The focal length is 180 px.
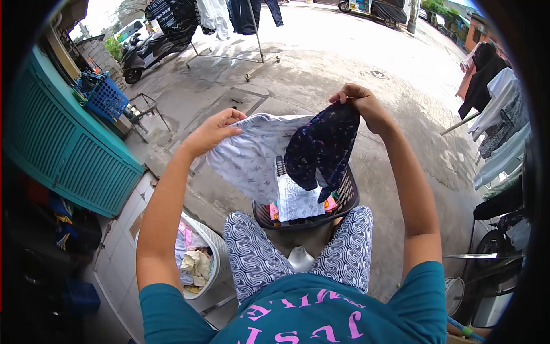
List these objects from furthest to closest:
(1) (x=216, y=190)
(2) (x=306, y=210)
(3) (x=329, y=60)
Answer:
(3) (x=329, y=60) → (1) (x=216, y=190) → (2) (x=306, y=210)

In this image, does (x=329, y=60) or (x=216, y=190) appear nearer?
(x=216, y=190)

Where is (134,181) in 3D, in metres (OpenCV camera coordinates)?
(-1.213, 0.022, 1.261)

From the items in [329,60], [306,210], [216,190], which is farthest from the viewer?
[329,60]

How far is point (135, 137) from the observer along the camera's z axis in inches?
57.76

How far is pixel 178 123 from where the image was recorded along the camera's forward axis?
1548 millimetres

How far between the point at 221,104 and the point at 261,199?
1416mm

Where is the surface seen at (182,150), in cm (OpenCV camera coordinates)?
(-14.8, -4.9, 27.9)

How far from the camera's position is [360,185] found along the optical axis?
42.75 inches

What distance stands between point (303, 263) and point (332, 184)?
286mm

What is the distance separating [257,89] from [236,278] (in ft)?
5.432

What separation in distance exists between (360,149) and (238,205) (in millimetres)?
980

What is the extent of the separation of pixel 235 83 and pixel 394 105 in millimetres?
1763

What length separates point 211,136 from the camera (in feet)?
0.989

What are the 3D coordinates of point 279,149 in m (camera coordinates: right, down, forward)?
(0.027, -0.069, 0.411)

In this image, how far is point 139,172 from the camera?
1264 mm

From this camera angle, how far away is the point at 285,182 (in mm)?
861

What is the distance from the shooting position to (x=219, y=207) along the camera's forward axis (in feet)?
3.756

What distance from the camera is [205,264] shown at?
63.9 cm

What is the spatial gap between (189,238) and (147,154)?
3.633 feet

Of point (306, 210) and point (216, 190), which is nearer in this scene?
point (306, 210)

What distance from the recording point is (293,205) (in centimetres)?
82.6
